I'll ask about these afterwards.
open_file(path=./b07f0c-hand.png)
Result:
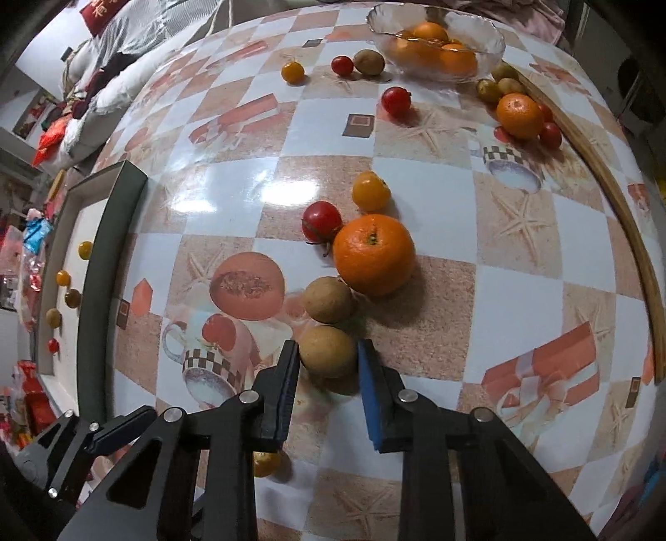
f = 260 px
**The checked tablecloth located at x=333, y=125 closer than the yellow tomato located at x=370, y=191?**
No.

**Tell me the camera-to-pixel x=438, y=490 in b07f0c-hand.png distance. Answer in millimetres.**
I'd estimate 40 mm.

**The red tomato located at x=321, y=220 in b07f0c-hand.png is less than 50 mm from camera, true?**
No.

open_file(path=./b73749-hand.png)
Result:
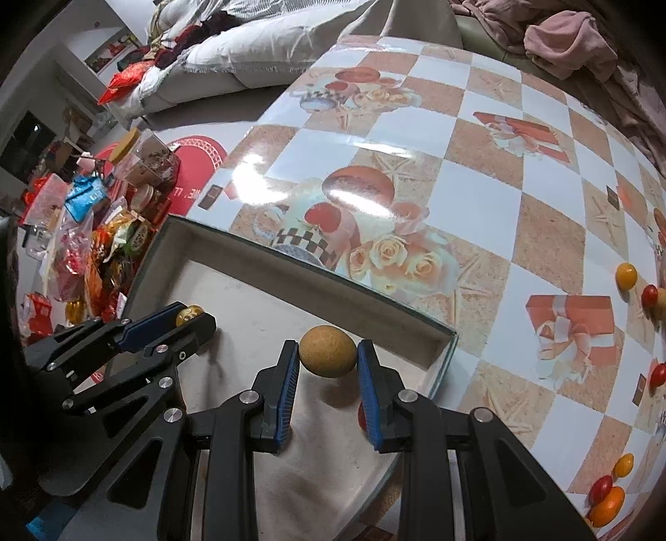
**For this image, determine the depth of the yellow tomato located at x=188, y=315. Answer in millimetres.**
150 mm or so.

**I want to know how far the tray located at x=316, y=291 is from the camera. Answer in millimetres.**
Approximately 153 mm.

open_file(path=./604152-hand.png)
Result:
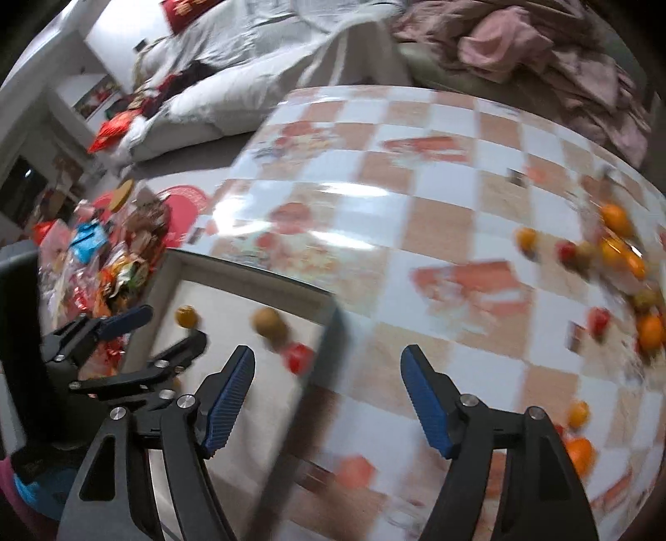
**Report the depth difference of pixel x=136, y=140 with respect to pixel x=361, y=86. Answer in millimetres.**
981 mm, approximately.

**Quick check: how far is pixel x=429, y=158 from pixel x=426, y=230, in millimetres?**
Roughly 100 mm.

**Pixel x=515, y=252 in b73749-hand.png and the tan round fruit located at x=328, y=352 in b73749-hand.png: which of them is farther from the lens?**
My answer is pixel x=515, y=252 in b73749-hand.png.

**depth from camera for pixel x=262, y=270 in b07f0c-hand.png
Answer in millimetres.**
Its depth is about 148 mm.

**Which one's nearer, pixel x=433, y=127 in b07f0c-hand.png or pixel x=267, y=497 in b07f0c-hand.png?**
Closer: pixel x=267, y=497 in b07f0c-hand.png

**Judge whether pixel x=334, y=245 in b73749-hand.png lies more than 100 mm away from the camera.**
Yes.

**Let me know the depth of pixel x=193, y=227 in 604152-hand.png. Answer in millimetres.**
It's roughly 305 mm from the lens.

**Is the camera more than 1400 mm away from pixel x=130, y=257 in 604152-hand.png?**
No.

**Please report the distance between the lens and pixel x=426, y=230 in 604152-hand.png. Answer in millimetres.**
About 213 mm from the camera.

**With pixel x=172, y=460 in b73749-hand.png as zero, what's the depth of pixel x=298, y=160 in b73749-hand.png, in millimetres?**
Around 148 mm, I think.

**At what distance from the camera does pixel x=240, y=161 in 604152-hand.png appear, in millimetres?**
That's 334 mm.

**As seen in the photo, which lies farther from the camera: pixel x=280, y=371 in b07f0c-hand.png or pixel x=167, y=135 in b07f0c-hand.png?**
pixel x=167, y=135 in b07f0c-hand.png

